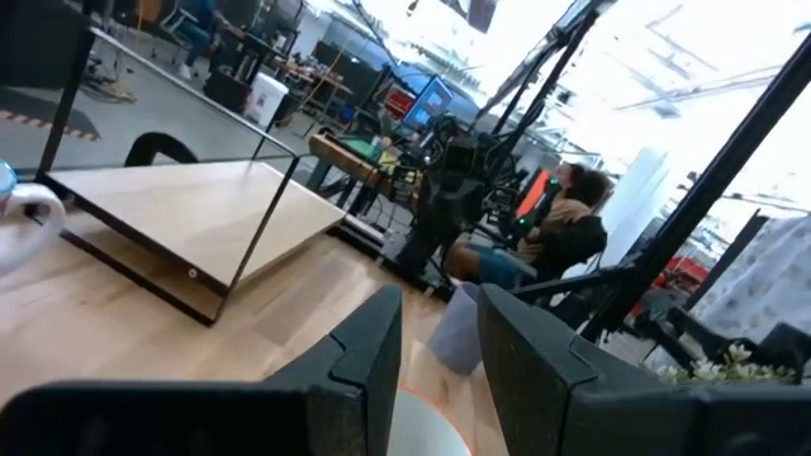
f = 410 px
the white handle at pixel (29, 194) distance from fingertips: 275 mm
